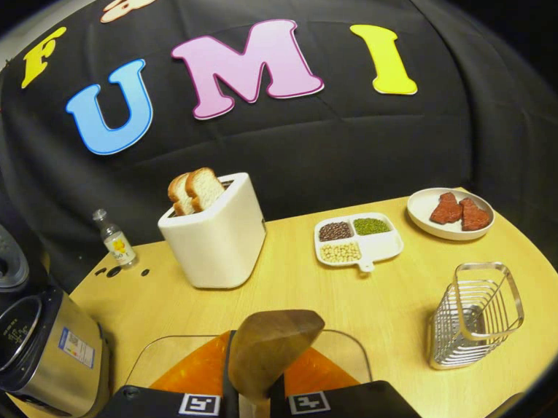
Query: What distance is the point at x=180, y=62 from the camera at, in metres? A rough figure will do. Format: JSON
Result: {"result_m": 0.48}
Query: What distance is the point at x=238, y=77 from the camera at, in metres? A rough figure will do. Format: JSON
Result: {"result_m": 0.51}
Query: What distance is the point at x=146, y=180 from the camera at, in metres? A rough figure will do. Format: JSON
Result: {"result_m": 0.61}
Query: What distance is the point at x=126, y=155 from the camera at, in metres? A rough figure will do. Format: JSON
Result: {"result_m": 0.57}
Query: What distance is the point at x=399, y=185 from the camera at, in metres? A rough figure will do. Format: JSON
Result: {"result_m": 0.66}
Query: What distance is the point at x=195, y=245 from the camera at, in metres? A rough figure will do. Format: JSON
Result: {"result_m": 0.34}
Query: What is the Euclidean distance between the point at x=238, y=77 and the point at x=399, y=185, in metres? A rough figure will do. Format: JSON
Result: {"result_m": 0.58}
Query: Is the point at x=80, y=172 nearer than 1 m to the camera or not? Format: JSON
Result: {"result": true}
